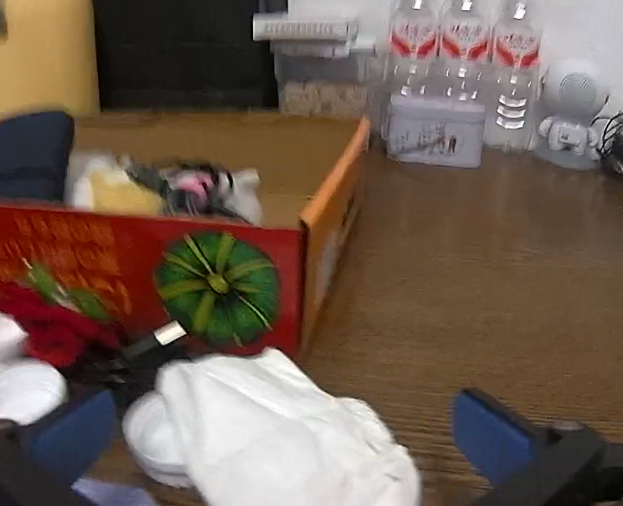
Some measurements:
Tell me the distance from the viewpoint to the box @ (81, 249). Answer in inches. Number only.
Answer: 9.3
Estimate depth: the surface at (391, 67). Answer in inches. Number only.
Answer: 23.9
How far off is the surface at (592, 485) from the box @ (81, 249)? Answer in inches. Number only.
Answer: 8.9
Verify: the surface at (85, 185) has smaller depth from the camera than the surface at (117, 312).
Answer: Nope.
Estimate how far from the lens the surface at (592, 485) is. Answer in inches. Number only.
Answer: 3.1
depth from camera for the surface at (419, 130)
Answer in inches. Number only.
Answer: 21.7
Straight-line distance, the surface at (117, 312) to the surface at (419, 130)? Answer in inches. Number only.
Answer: 15.7
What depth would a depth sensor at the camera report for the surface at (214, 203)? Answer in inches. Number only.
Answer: 11.6
